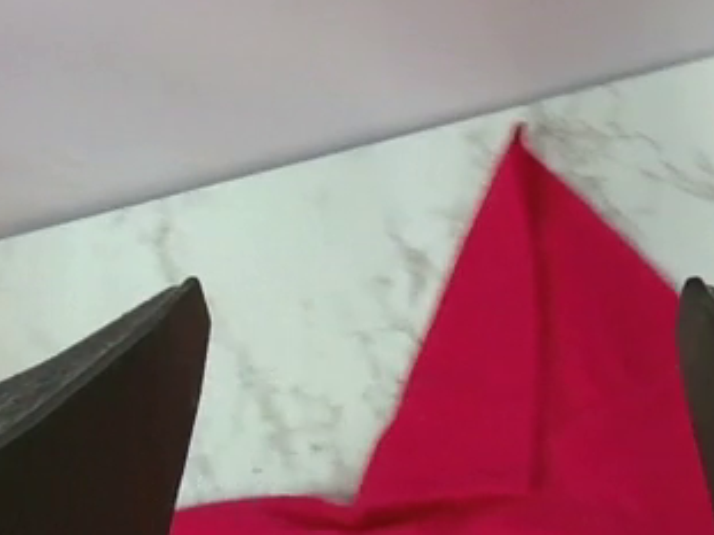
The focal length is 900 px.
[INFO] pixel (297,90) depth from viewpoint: 48.6 centimeters
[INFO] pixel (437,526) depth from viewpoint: 45.6 centimeters
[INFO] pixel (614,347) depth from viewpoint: 44.3 centimeters
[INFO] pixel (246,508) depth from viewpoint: 51.0 centimeters
